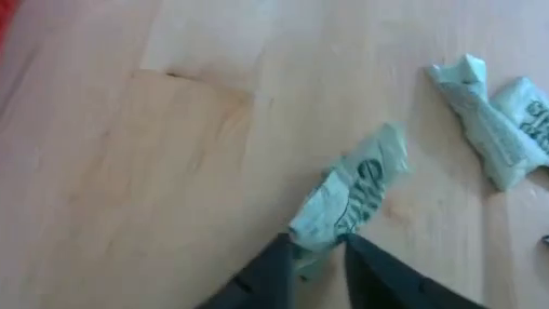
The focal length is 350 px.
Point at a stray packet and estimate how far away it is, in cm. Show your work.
Pixel: (342, 204)
Endpoints: (324, 176), (369, 218)
Size in pixels = √((369 − 324)² + (218 − 176)²) = 62 px
Real size ≈ 1.9 cm
Distance from the camera = focal length × real size ÷ size in pixels = 350 × 1.9 ÷ 62 = 10.7 cm
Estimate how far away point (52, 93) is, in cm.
11.6
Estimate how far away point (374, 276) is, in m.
0.082
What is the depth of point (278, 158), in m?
0.121
